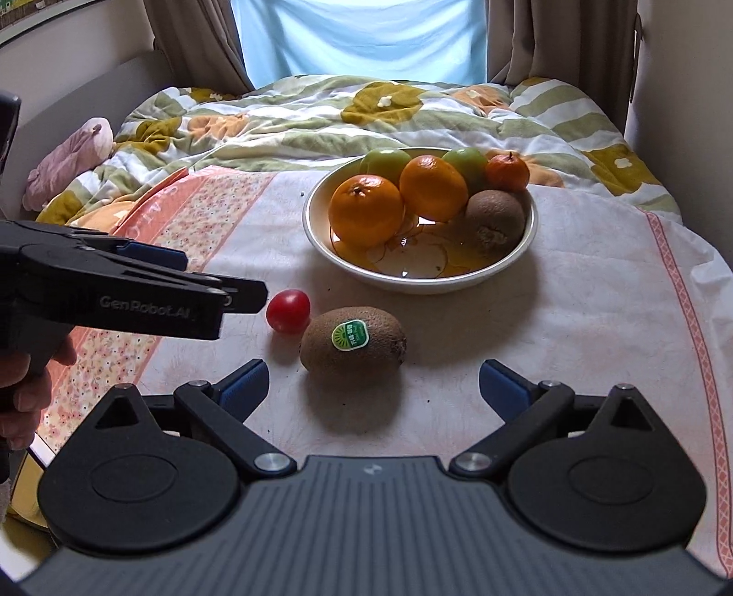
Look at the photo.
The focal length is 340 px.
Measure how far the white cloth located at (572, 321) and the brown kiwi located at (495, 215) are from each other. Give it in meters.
0.100 m
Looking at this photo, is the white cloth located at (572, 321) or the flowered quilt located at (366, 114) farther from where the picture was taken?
the flowered quilt
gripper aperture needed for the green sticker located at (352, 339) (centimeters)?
2.2 cm
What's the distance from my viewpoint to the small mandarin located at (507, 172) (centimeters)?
26.1 cm
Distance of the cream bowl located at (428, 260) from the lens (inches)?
10.7 in
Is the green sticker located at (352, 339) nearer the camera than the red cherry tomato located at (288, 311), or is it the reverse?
the green sticker
